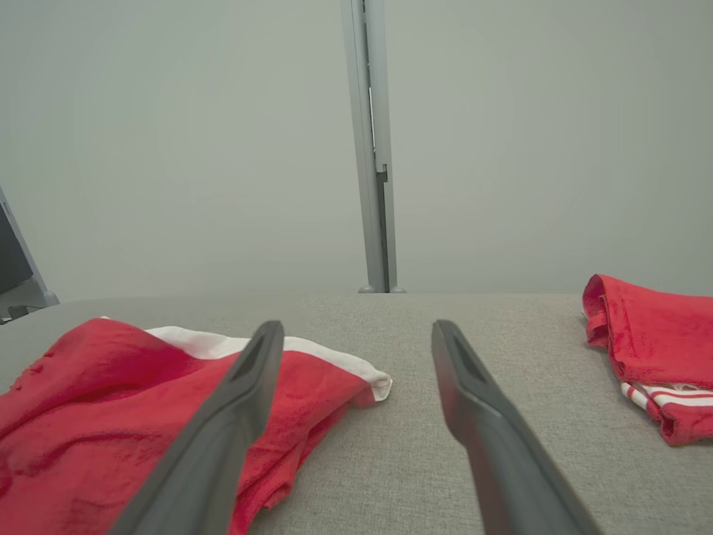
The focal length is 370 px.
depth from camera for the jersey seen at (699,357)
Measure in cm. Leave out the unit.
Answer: 26.6
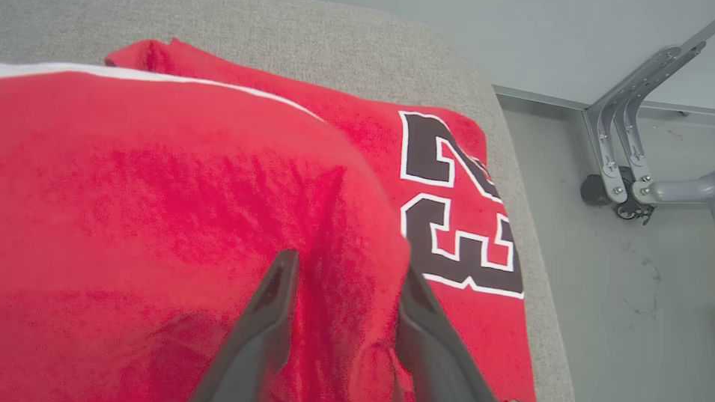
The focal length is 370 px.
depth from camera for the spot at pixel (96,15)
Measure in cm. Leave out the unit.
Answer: 22.4
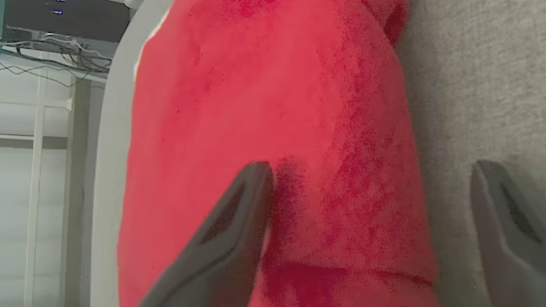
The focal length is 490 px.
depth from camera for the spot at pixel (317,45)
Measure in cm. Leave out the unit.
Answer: 10.8
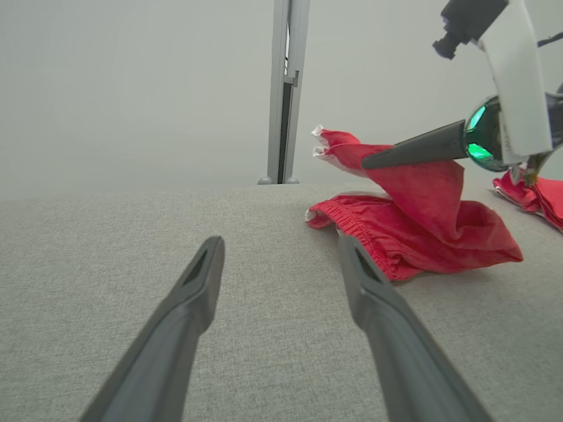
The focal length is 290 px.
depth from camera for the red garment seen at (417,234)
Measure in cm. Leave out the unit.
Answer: 25.9
